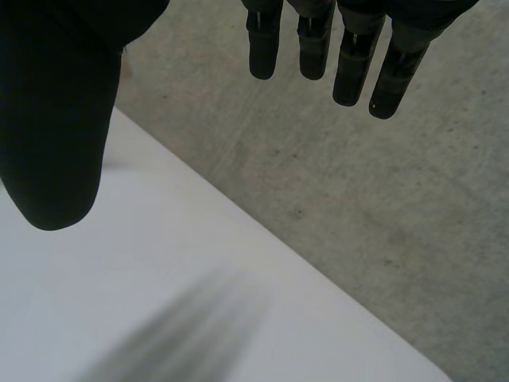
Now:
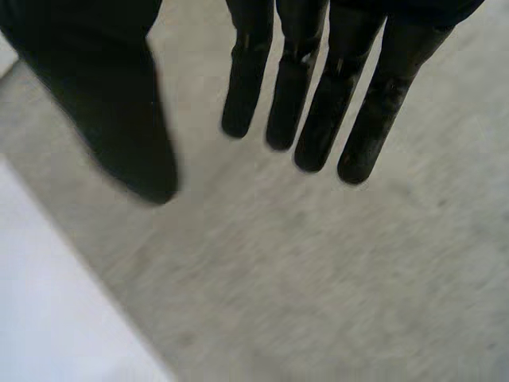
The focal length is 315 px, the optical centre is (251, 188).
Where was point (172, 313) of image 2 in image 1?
[279, 194]
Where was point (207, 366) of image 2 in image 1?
[322, 233]
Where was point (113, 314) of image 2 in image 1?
[227, 203]
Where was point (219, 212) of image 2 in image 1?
[308, 89]
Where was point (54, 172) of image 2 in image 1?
[140, 91]
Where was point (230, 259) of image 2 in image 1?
[327, 133]
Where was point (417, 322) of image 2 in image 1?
out of view
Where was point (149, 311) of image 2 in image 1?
[258, 196]
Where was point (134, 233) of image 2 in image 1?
[227, 130]
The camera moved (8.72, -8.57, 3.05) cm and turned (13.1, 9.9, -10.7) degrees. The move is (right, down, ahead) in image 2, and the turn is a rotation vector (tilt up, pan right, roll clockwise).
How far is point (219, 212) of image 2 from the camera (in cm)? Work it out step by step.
Match in image 1: (308, 89)
Lens distortion: small
Corrected for the turn = (308, 89) rotated by (-13.1, -9.9, 10.7) degrees = (262, 171)
Parallax in x = 262 - 219 = 43 px
Pixels from centre = 262 - 251 = 11 px
Depth = (focal length × move right - pixels from centre × move ahead) / parallax = (315 × 8.72 - 11 × 3.05) / 43 = (2746.8 - 33.55) / 43 = 2713.25 / 43 = 63.1 cm
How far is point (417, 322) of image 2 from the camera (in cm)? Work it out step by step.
Match in image 1: out of view, so can't triangulate
Depth ≈ 53.9 cm
